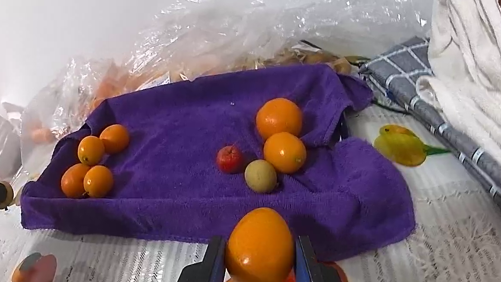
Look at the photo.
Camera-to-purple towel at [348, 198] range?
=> 5.7 in
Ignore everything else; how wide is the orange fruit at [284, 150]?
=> 1.4 in
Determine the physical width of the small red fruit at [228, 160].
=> 0.9 in
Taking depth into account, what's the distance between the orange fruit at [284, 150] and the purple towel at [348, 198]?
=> 2.8 in
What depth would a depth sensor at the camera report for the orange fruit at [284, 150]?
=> 7.8 in
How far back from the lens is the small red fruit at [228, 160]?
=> 8.5 in
